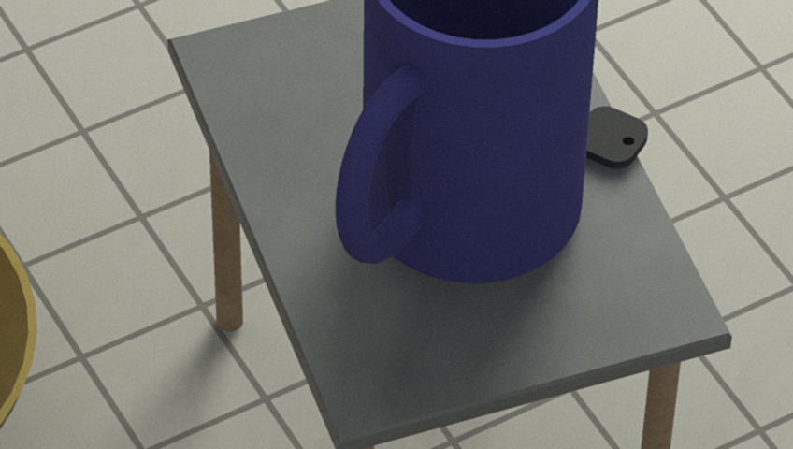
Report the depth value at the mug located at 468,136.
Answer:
1058 mm
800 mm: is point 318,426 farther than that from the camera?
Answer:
Yes
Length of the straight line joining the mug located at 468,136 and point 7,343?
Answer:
240 mm
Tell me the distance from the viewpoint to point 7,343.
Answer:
1226 mm
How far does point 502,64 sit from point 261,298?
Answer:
269 mm
